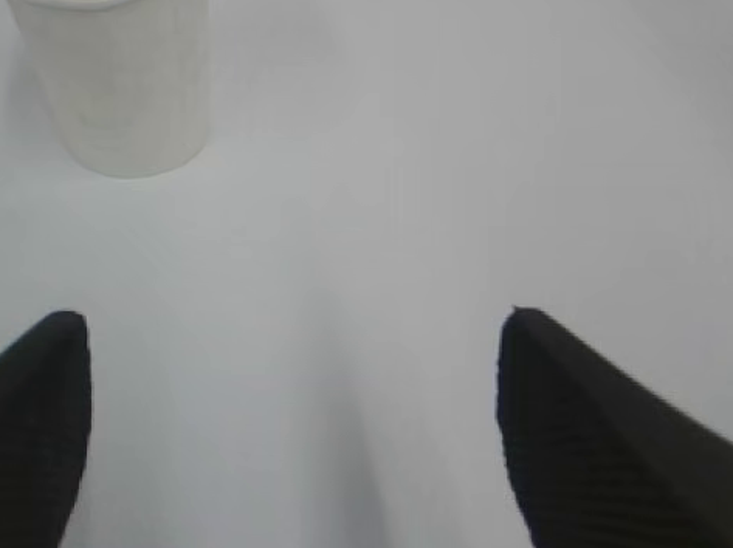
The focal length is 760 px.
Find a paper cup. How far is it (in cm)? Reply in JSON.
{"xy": [101, 14], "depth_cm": 20.2}
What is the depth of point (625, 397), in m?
0.090
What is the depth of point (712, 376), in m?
0.212
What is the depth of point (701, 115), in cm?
28.4
